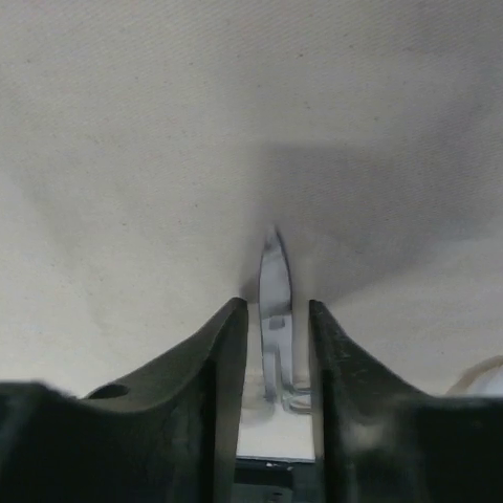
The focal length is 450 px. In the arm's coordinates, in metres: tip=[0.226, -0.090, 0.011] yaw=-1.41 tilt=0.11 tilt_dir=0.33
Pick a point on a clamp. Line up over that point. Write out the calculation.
Clamp: at (275, 283)
Going straight down, the gripper lands at: (277, 306)
Error right in the picture ≈ 0.000 m
Error up in the picture ≈ 0.011 m
Picture right, in the arm's axes = (cos(yaw), sin(yaw)) = (cos(-1.41), sin(-1.41)) = (0.160, -0.987)
Picture up, in the arm's axes = (-sin(yaw), cos(yaw)) = (0.987, 0.160)
Move = error right × picture right + error up × picture up = 0.000 × (0.160, -0.987) + 0.011 × (0.987, 0.160) = (0.011, 0.002) m
Goal = tip + move = (0.226, -0.090) + (0.011, 0.002) = (0.237, -0.088) m
Length of the move = √(0.011² + 0.002²) = 0.011 m
Lined up to begin with (within 0.02 m)? 0.011 < 0.02, so yes
